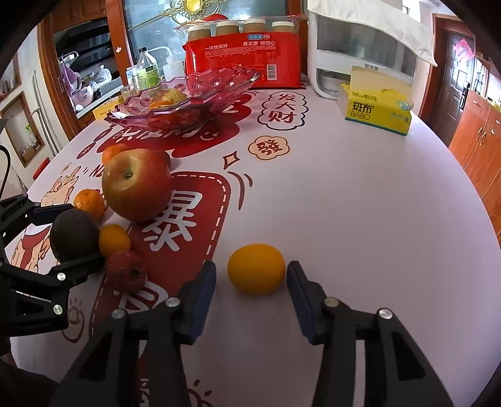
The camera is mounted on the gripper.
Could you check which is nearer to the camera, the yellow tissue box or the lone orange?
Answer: The lone orange
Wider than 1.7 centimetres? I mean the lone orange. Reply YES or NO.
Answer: YES
